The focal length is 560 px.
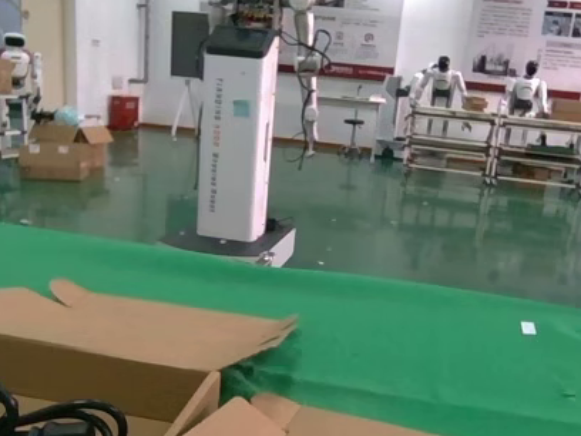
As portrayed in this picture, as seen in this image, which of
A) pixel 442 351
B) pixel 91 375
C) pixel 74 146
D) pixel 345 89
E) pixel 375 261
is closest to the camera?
pixel 91 375

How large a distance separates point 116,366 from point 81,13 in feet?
22.616

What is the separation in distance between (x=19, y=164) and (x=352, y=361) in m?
5.296

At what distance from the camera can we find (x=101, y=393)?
0.472m

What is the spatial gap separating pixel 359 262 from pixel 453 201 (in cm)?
197.1

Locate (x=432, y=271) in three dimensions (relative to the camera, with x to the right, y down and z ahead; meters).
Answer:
(0.837, 0.315, 3.238)

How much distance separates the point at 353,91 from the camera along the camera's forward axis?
665.2 cm

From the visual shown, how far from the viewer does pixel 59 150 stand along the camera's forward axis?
4.992 meters

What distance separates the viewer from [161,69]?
7291 millimetres

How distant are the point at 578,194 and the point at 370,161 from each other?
2.242 metres

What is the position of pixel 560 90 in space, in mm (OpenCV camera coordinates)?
(2997, -1417, 6045)

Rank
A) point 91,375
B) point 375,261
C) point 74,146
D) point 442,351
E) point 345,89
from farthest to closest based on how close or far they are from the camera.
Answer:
point 345,89
point 74,146
point 375,261
point 442,351
point 91,375

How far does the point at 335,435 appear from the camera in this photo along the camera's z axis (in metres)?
0.440

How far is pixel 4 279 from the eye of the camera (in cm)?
74.7

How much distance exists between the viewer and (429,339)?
2.070 ft

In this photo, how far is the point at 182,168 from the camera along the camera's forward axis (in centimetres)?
560.7

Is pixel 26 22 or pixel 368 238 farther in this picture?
pixel 26 22

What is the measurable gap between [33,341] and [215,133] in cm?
216.1

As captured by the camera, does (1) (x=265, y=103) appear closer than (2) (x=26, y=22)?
Yes

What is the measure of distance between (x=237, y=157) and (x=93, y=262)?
71.09 inches

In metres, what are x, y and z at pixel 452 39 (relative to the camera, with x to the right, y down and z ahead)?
(1.841, -2.029, 6.305)

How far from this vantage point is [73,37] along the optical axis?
6508 millimetres
